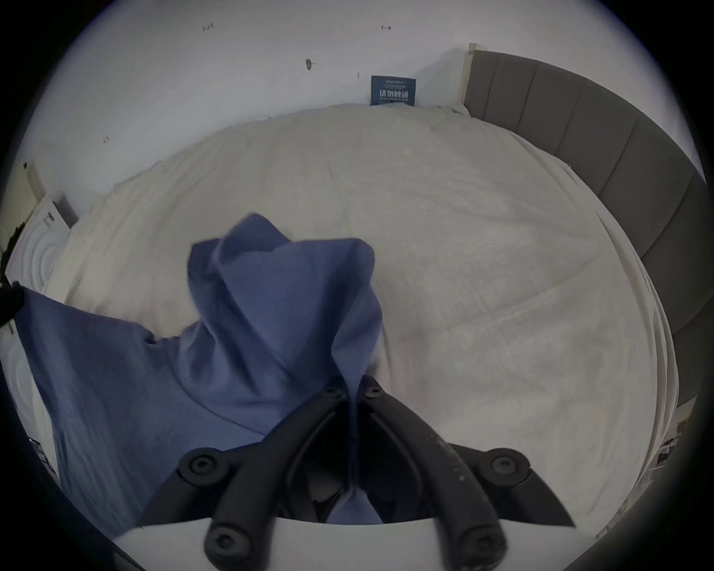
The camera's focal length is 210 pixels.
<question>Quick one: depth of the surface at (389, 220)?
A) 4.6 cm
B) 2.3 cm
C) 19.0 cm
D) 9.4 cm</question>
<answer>C</answer>
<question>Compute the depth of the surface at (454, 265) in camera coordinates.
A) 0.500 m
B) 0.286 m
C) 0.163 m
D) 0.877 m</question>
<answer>C</answer>
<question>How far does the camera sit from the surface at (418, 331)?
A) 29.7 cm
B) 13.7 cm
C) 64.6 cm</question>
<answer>B</answer>
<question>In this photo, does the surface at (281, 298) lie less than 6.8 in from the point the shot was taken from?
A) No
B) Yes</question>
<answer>B</answer>
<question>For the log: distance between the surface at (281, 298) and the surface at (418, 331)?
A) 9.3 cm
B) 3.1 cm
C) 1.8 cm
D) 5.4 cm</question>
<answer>A</answer>
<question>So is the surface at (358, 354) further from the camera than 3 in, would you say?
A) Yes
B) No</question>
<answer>A</answer>
